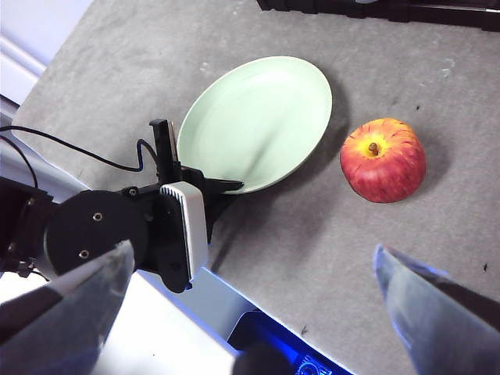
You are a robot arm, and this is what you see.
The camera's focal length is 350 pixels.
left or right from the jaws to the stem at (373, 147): Right.
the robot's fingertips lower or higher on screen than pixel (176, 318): Higher.
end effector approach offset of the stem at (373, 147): 179 mm.
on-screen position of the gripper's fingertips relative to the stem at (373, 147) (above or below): Below.
